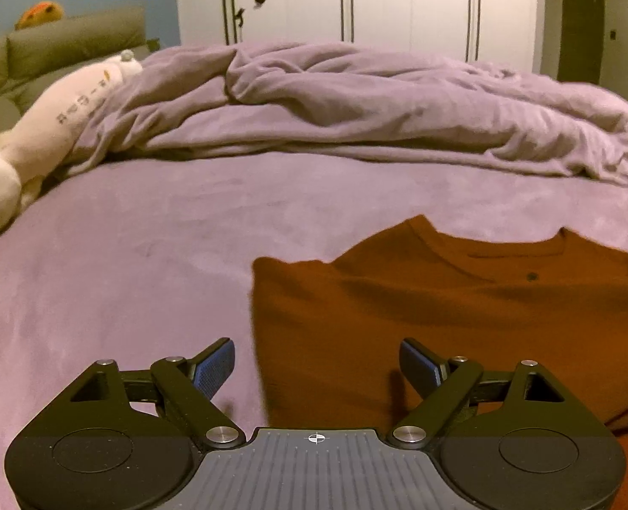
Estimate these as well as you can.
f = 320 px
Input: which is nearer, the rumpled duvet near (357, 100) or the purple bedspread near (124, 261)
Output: the purple bedspread
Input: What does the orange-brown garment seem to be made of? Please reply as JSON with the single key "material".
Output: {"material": "fabric"}
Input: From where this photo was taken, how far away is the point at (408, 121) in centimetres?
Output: ~45.1 centimeters
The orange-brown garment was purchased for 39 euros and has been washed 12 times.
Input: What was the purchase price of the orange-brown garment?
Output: The orange-brown garment was purchased for 39 euros.
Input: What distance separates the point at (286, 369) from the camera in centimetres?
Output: ~17.3 centimeters
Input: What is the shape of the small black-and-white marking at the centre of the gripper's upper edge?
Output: Round
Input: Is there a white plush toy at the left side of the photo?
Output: Yes, there is.
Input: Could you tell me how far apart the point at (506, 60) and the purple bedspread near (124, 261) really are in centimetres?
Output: ~224.6 centimeters
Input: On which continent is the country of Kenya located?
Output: Kenya is located in Africa.
